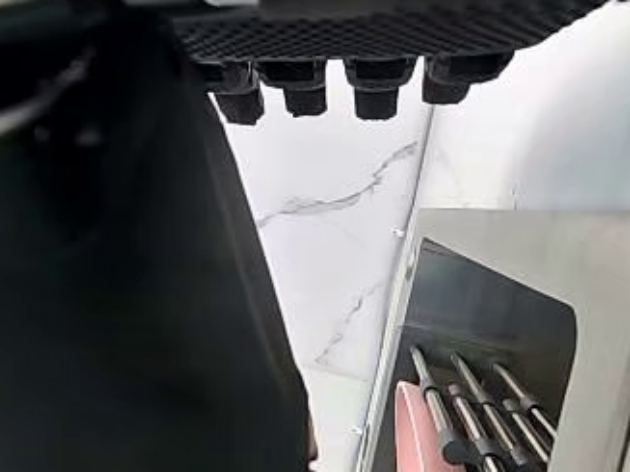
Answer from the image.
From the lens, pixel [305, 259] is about 594 mm away.
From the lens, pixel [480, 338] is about 416 mm away.
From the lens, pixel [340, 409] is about 604 mm away.
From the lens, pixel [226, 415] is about 62 mm away.
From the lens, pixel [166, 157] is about 56 mm away.
